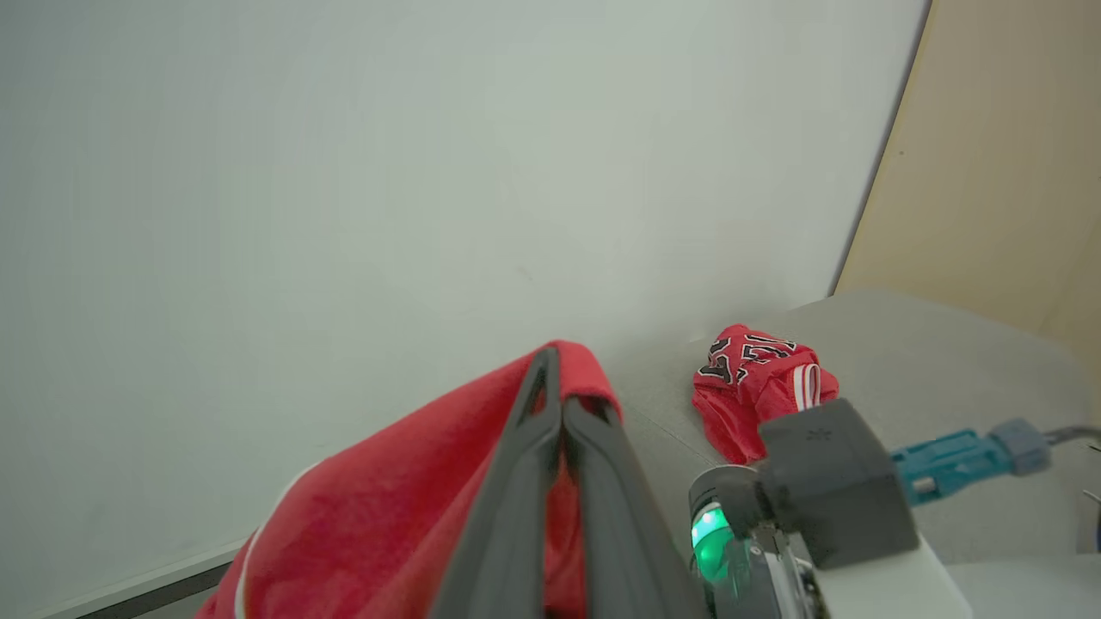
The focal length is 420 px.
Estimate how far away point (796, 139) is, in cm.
108.4
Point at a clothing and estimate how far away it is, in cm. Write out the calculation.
Pixel: (762, 381)
Endpoints: (704, 426), (802, 344)
Span in the image = √((802 - 704)² + (426 - 344)²) = 128 px
Real span ≈ 15.7 cm
Depth = focal length × real span / span in the image = 420 × 15.7 / 128 = 51.5 cm
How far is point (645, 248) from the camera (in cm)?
91.0
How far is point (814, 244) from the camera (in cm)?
139.0
